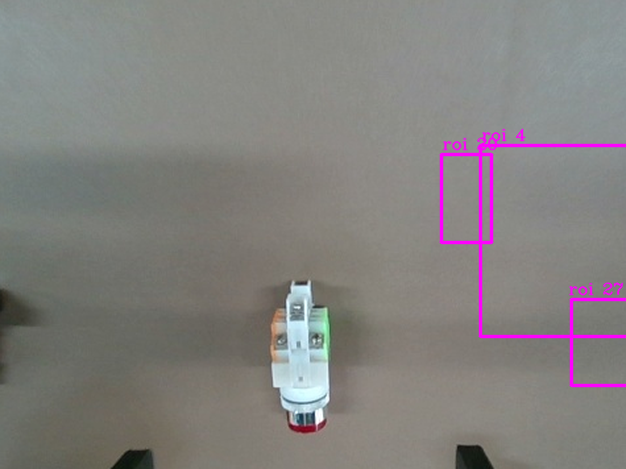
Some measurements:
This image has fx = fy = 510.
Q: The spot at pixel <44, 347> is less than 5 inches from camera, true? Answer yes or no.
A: no
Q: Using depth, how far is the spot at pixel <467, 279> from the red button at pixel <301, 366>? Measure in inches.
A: approx 4.2 inches
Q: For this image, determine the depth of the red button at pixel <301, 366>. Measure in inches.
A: Around 10.5 inches.
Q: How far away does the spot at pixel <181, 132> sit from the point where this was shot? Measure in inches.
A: It's roughly 10.9 inches from the lens.
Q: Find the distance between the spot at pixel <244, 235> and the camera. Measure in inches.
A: I'd estimate 11.3 inches.
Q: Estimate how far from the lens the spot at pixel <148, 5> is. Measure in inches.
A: 10.3 inches from the camera.
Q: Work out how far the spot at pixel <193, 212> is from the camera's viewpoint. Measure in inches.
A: Estimated at 11.3 inches.
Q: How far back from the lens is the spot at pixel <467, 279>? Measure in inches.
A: That's 11.3 inches.
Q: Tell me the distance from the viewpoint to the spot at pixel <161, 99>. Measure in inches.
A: That's 10.7 inches.
